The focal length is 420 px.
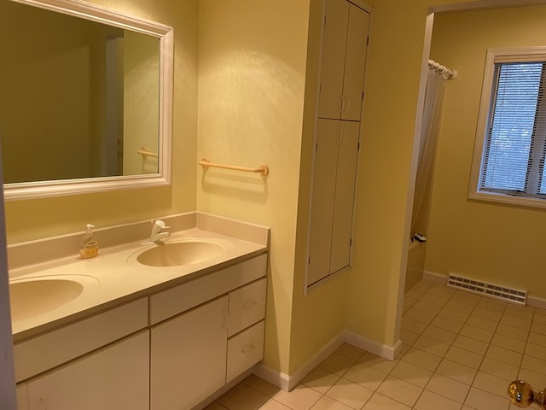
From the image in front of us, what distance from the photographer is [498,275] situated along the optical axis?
12.7 ft

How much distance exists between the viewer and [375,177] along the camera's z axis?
8.78ft

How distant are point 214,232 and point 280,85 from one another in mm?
936

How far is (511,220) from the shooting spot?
12.3ft

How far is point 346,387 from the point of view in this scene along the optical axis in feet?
7.98

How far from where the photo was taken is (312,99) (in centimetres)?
216

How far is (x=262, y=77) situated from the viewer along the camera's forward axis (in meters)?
2.22

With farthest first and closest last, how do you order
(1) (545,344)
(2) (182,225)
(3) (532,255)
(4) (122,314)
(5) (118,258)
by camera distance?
(3) (532,255), (1) (545,344), (2) (182,225), (5) (118,258), (4) (122,314)

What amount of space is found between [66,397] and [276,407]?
1130mm

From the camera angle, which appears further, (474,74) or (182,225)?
(474,74)

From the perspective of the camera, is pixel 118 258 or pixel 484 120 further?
pixel 484 120

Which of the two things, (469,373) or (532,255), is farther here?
(532,255)

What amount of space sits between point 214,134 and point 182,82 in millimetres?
338

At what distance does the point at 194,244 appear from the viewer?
2348 mm

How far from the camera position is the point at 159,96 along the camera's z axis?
230 cm

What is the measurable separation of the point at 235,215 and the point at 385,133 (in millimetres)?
1052

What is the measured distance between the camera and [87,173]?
2.02 metres

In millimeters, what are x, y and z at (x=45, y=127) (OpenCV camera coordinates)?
(-1009, -343, 1878)

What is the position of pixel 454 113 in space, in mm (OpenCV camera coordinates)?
(1672, -846, 3902)

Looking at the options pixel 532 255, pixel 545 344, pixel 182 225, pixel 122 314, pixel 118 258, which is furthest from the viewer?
pixel 532 255

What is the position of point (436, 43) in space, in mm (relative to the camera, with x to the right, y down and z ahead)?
(1507, -1484, 3904)

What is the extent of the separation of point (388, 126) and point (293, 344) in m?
1.41

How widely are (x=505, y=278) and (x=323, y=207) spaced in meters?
2.39
